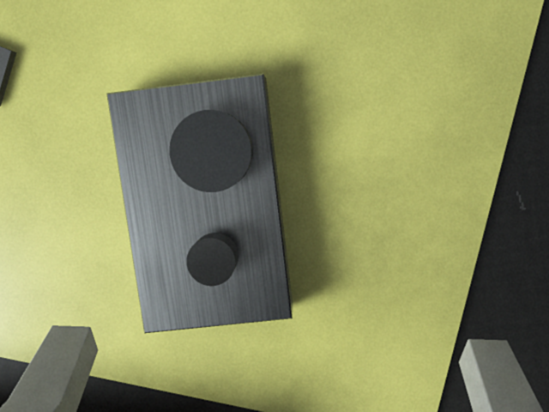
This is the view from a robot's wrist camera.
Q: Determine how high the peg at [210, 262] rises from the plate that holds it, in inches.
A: 0.3 inches
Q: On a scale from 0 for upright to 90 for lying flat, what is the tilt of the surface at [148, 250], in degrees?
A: 90°
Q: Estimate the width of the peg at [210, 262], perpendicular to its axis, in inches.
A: 0.5 inches
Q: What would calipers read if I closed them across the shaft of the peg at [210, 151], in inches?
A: 0.9 inches
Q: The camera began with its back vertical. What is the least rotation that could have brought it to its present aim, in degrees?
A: 82°
